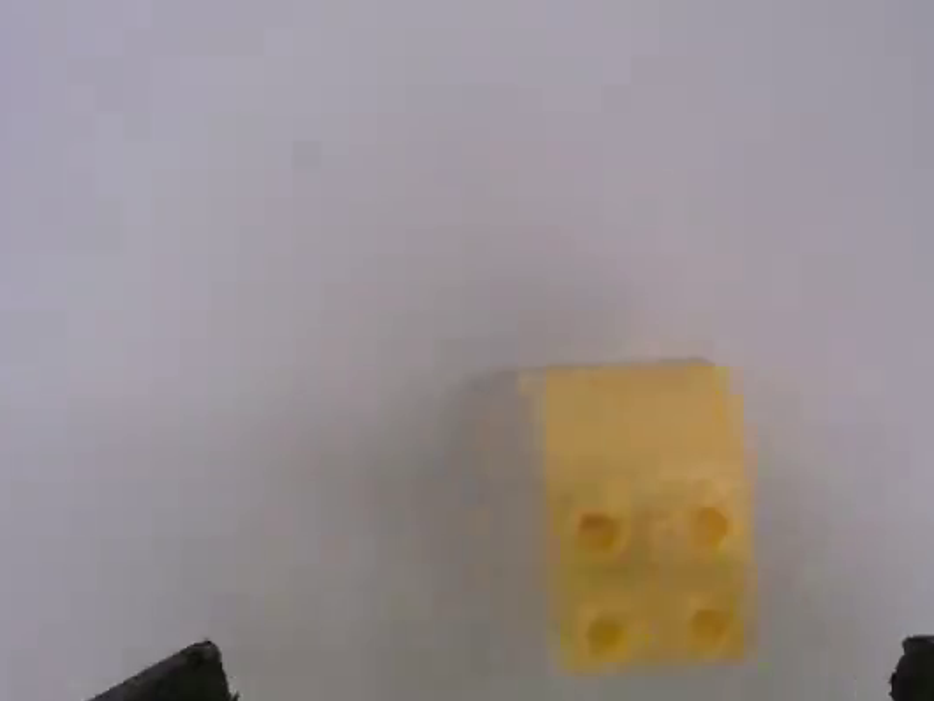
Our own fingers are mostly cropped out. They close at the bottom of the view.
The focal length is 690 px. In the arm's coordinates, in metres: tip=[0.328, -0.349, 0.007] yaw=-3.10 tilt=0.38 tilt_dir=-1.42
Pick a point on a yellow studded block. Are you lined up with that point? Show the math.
Yellow studded block: pixel (647, 527)
Where the gripper would land: (568, 636)
Offset right in the image ≈ 0.012 m
Offset up in the image ≈ 0.018 m
Image right, in the arm's axes = (cos(yaw), sin(yaw)) = (cos(-3.10), sin(-3.10)) = (-0.999, -0.042)
Image up, in the arm's axes = (-sin(yaw), cos(yaw)) = (0.042, -0.999)
Move = offset right · image right + offset up · image up = 0.012 · (-0.999, -0.042) + 0.018 · (0.042, -0.999) = (-0.011, -0.018) m
Goal = tip + move = (0.328, -0.349) + (-0.011, -0.018) = (0.317, -0.367) m
Distance to move = √((-0.011)² + (-0.018)²) = 0.021 m
Lined up (within 0.02 m)? 0.021 ≥ 0.02, so no
